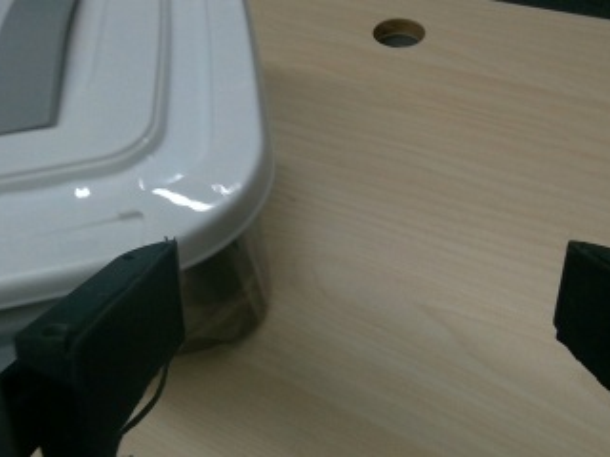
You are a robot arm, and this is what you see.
Where along the depth axis is pixel column 532, row 301, counting from the camera, in meters?
Answer: 0.233m
What is the distance between pixel column 325, row 191 and pixel column 355, row 278, measured point to point, in meters?
Answer: 0.070m
Pixel column 355, row 278 and pixel column 134, row 336: which of them is farther from the lens?
Answer: pixel column 355, row 278
If you measured straight from pixel column 311, row 357 to pixel column 532, row 301 with a ruler, what would you get, in meters?
Answer: 0.133m
Need the farther of pixel column 408, row 37 and pixel column 325, row 191 from the camera.
Answer: pixel column 408, row 37
I need to know which is nearer the camera, pixel column 311, row 357 or pixel column 143, row 362.
Answer: pixel column 143, row 362
